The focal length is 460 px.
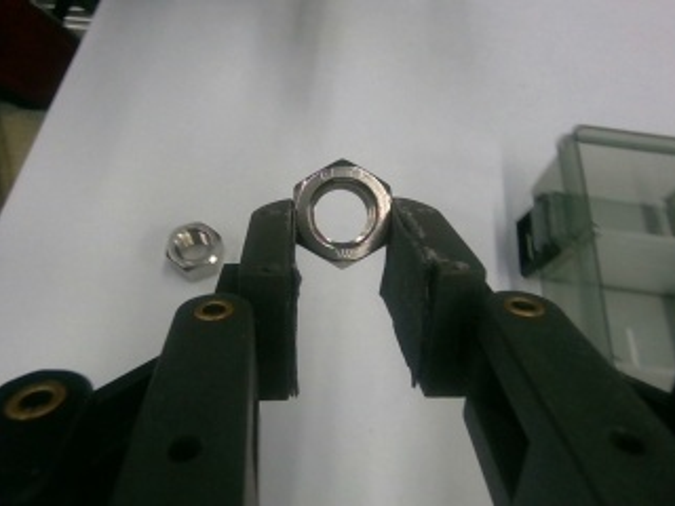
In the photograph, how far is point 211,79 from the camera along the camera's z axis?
239 millimetres

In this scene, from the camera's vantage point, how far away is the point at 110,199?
201mm

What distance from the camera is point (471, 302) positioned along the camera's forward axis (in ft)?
0.250

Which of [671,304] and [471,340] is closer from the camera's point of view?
[471,340]

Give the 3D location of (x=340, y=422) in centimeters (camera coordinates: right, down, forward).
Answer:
(0.1, 6.2, 16.8)

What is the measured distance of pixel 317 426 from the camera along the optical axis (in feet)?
0.546

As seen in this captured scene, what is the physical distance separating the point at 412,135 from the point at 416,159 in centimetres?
1.5

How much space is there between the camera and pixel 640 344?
0.193 meters

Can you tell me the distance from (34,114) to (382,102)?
0.240 m

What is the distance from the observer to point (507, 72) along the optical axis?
0.262 meters

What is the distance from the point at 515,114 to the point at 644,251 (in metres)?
0.105

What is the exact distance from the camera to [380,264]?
7.84 inches

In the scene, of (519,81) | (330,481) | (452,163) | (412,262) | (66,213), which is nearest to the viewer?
(412,262)

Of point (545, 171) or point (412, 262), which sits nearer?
point (412, 262)

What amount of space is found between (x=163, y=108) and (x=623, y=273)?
22.1 centimetres

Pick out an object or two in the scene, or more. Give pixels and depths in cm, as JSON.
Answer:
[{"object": "steel hex nut", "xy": [342, 213], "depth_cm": 20.9}]

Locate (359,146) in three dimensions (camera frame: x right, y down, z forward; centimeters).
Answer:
(1.1, -5.3, 22.8)

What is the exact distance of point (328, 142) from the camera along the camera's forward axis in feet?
0.745
